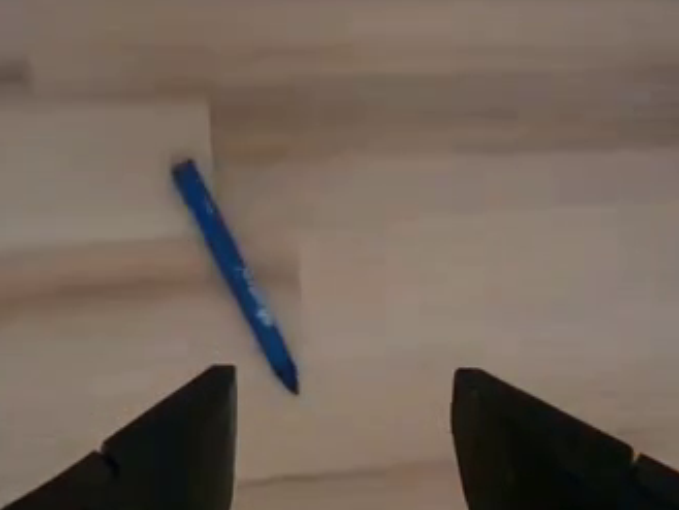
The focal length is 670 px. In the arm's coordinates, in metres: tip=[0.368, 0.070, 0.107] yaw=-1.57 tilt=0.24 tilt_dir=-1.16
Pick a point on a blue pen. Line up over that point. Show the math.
Blue pen: at (234, 269)
Going straight down, the gripper lands at: (245, 255)
Offset right in the picture ≈ -0.004 m
Offset up in the picture ≈ -0.004 m
Picture right, in the arm's axes = (cos(yaw), sin(yaw)) = (cos(-1.57), sin(-1.57)) = (0.001, -1.000)
Picture up, in the arm's axes = (-sin(yaw), cos(yaw)) = (1.000, 0.001)
Move = offset right * picture right + offset up * picture up = -0.004 * (0.001, -1.000) + (-0.004) * (1.000, 0.001) = (-0.004, 0.004) m
Goal = tip + move = (0.368, 0.070) + (-0.004, 0.004) = (0.364, 0.074) m
Length of the move = sqrt((-0.004)^2 + 0.004^2) = 0.006 m
Lined up before moving (within 0.02 m)? 0.006 < 0.02, so yes
